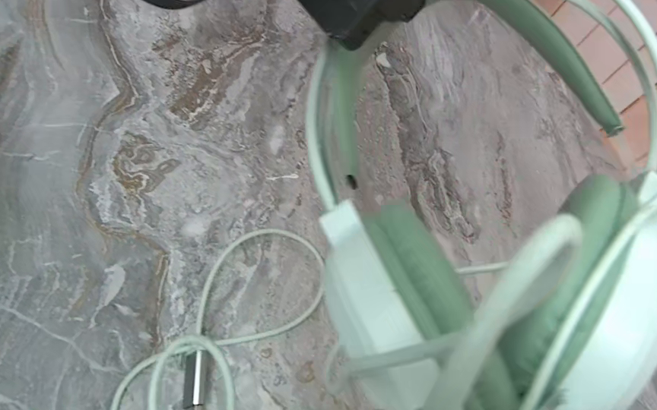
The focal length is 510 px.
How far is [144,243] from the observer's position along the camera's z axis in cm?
42.0

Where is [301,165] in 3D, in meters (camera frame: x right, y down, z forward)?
(-0.024, -0.037, 0.494)

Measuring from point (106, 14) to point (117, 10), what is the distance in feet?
0.034

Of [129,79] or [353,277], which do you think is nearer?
[353,277]

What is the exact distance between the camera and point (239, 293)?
1.394 feet

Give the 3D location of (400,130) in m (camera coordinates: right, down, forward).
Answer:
(0.080, -0.079, 0.554)

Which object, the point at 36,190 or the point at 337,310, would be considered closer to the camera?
the point at 337,310

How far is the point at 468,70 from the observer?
0.639 meters

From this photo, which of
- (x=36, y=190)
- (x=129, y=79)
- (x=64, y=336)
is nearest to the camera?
(x=64, y=336)

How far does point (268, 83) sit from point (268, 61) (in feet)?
0.088

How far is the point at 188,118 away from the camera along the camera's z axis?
0.478m

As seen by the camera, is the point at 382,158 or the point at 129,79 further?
the point at 382,158

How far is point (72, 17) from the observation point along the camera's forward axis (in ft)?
1.595

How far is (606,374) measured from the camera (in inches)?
6.84

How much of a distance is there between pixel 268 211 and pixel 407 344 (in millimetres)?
290

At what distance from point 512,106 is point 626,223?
49.1 centimetres

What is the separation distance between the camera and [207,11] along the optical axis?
1.772 feet

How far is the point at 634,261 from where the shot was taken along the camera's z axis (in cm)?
17.6

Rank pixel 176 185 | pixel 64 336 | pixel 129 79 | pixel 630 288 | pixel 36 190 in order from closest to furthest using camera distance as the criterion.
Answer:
pixel 630 288
pixel 64 336
pixel 36 190
pixel 176 185
pixel 129 79

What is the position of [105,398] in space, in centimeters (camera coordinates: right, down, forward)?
(-14.0, 11.5, 37.1)

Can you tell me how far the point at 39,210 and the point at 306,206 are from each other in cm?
19.9

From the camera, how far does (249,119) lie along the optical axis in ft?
1.635

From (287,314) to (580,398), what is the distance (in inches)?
11.00
